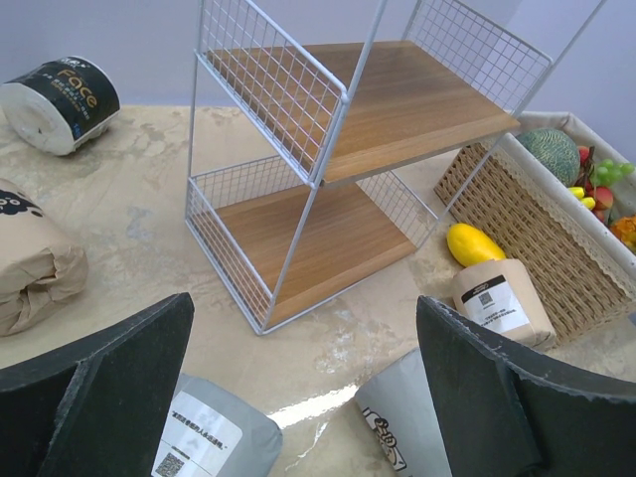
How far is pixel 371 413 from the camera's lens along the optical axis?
38.8cm

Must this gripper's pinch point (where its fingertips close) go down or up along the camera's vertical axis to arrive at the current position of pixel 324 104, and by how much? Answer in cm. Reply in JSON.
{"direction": "up", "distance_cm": 14.7}

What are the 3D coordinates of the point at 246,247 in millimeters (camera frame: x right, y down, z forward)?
(-103, 8, 515)

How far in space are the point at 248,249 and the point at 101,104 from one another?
0.288 metres

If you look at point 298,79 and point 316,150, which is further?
point 298,79

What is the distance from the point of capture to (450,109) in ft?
1.346

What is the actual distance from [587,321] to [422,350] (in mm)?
516

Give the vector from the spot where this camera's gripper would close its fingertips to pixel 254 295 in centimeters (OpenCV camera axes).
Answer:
(-7.6, 4.1, 32.3)

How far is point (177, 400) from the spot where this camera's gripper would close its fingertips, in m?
0.212

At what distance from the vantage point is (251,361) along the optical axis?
0.433 m

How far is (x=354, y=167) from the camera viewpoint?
0.983 feet

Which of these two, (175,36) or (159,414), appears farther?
(175,36)

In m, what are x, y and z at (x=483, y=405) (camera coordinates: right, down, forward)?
(0.038, 0.039, 0.091)

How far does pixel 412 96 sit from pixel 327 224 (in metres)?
0.239

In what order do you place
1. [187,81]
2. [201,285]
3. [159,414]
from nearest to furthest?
1. [159,414]
2. [201,285]
3. [187,81]

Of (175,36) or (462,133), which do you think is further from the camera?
(175,36)

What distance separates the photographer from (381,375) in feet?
1.246

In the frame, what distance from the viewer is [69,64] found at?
508 millimetres

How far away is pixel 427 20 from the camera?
2.498ft

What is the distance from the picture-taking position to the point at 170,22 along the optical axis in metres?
0.587

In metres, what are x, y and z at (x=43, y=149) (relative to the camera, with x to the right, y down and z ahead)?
(-0.378, -0.124, 0.515)

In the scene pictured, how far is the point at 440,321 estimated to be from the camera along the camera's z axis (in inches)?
4.78

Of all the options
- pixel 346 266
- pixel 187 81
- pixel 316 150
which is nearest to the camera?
pixel 316 150

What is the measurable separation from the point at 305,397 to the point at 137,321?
0.350 metres

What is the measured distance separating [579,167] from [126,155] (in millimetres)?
729

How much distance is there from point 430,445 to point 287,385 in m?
0.161

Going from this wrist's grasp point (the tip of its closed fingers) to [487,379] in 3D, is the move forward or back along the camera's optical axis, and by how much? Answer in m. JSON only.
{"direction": "back", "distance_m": 0.060}
